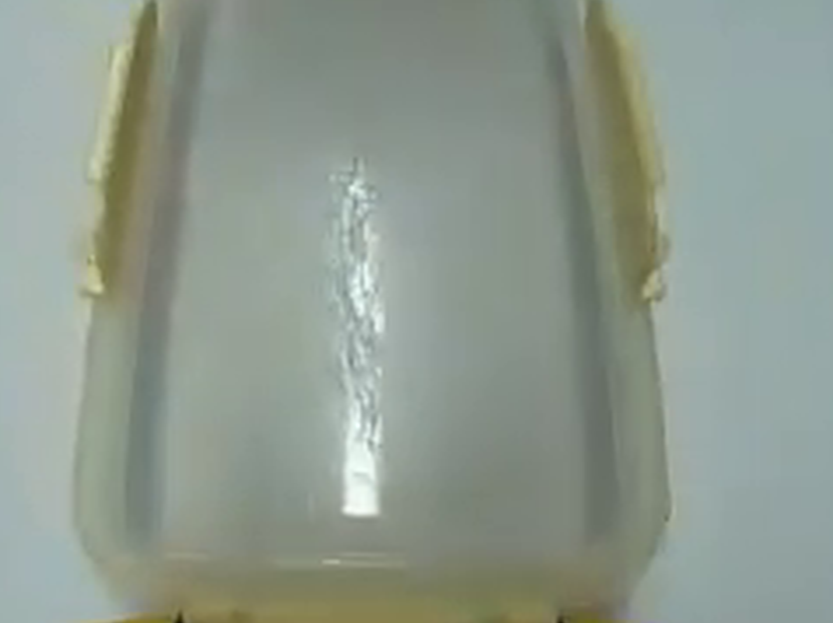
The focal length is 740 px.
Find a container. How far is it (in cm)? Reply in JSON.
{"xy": [369, 421], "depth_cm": 13.6}
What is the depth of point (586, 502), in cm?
12.9
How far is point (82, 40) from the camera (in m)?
0.187
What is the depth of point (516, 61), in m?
0.167
